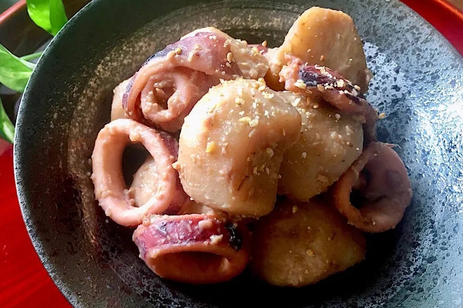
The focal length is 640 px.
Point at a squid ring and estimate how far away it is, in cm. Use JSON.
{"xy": [193, 247], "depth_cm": 21.5}
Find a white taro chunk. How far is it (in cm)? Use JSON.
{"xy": [236, 147], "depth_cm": 20.5}
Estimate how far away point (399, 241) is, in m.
0.238
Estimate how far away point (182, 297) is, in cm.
22.6
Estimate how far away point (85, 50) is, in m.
0.255
